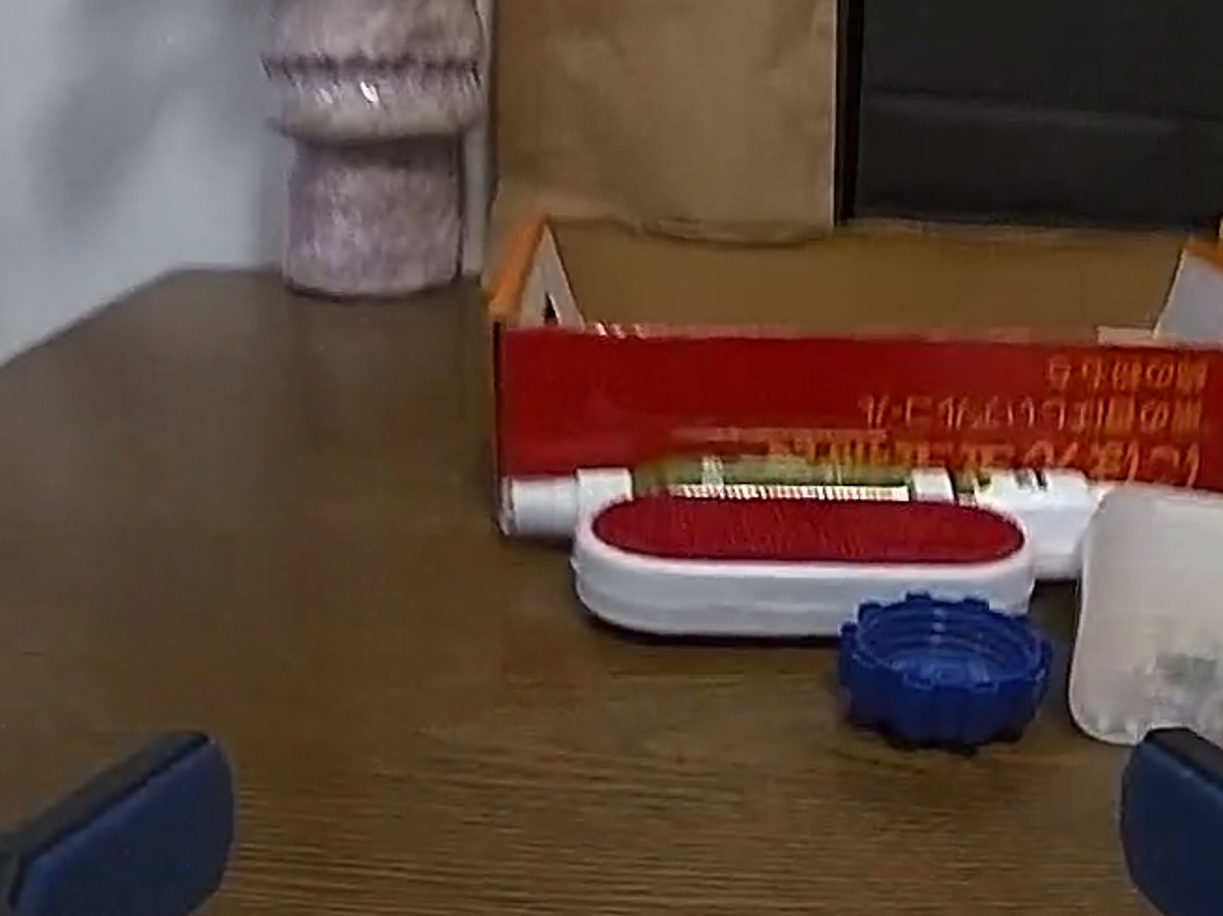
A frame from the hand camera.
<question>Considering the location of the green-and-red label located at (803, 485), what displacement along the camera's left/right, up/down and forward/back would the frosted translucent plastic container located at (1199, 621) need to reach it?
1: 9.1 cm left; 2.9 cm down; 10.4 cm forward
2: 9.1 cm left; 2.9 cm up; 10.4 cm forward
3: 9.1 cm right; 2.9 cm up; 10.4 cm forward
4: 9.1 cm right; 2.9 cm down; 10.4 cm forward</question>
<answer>2: 9.1 cm left; 2.9 cm up; 10.4 cm forward</answer>
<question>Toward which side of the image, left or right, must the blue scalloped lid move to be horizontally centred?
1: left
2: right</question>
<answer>1: left</answer>
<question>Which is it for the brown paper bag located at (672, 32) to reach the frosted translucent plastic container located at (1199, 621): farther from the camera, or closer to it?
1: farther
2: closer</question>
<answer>2: closer</answer>
